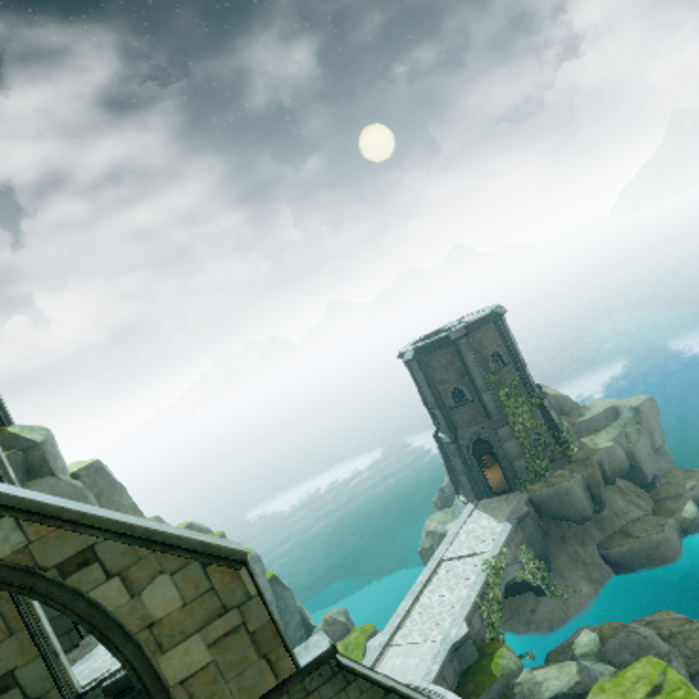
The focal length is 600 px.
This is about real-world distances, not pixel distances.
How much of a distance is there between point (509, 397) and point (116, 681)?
25259 mm

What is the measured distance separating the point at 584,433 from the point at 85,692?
3207cm

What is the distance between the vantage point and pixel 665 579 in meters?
30.8

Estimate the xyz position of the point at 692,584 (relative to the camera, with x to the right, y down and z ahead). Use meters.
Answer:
(17.85, 12.14, 30.32)

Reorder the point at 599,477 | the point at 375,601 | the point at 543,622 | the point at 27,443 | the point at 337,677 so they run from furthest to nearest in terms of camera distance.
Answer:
the point at 375,601
the point at 599,477
the point at 543,622
the point at 27,443
the point at 337,677

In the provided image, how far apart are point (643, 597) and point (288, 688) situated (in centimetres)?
2596

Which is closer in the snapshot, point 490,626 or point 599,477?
point 490,626

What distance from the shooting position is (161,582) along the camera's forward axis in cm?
1048

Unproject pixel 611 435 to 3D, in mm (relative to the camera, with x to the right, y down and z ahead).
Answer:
(16457, 5339, 36608)

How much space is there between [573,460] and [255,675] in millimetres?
27974

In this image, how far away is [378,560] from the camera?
6043 cm

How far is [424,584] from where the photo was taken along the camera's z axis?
28878 mm

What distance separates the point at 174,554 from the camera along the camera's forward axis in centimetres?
1055

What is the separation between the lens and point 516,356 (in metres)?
35.3

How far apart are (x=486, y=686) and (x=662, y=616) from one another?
31.2 feet

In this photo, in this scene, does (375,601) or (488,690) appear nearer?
(488,690)

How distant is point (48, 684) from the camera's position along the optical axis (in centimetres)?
1352

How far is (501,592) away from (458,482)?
39.4 feet

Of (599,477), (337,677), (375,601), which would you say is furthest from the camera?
(375,601)

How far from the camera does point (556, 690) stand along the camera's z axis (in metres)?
21.4

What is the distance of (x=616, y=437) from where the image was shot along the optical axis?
36.2 metres

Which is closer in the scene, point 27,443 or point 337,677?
point 337,677

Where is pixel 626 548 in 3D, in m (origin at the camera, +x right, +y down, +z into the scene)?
(14.33, 10.20, 30.30)
